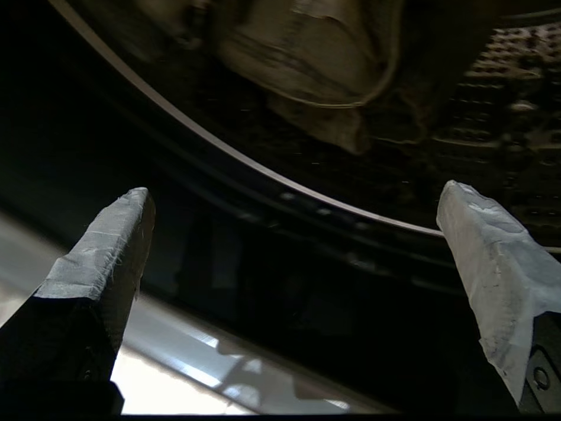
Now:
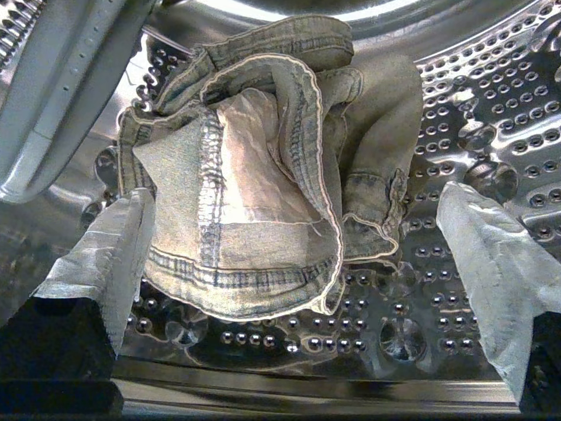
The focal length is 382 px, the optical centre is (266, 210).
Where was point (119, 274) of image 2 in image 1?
on the gripper
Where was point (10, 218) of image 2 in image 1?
out of view
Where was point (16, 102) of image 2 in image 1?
out of view
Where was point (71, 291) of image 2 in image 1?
on the gripper
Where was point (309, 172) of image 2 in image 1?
[391, 7]
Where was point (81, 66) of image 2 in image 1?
out of view
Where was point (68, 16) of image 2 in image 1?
out of view
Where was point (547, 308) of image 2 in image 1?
on the gripper
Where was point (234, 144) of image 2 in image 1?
out of view
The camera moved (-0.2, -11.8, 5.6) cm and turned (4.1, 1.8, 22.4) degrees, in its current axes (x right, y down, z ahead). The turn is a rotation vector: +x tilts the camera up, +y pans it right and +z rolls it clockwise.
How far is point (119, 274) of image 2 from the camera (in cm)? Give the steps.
Same point in image 1: it moves with the camera, so can't triangulate
Depth: about 9.0 cm
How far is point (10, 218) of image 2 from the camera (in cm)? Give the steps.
Same point in image 1: out of view, so can't triangulate
Depth: about 26.0 cm
